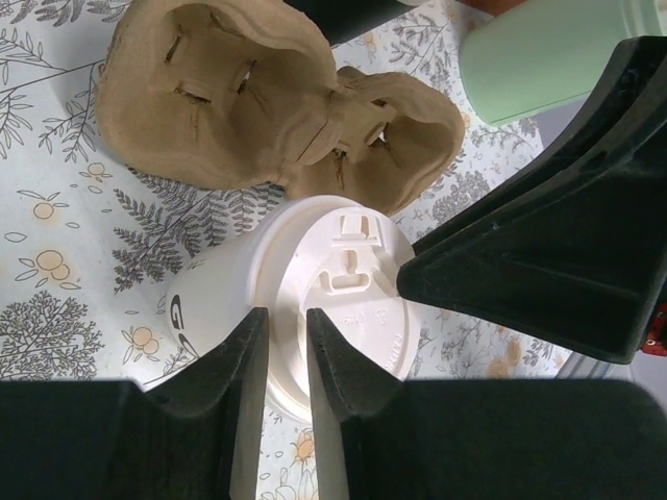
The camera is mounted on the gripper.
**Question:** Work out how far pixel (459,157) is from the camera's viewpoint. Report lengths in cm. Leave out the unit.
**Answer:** 45

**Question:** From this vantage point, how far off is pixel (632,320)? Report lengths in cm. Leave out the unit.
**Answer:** 15

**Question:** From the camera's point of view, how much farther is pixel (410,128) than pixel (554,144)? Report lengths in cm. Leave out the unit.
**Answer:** 12

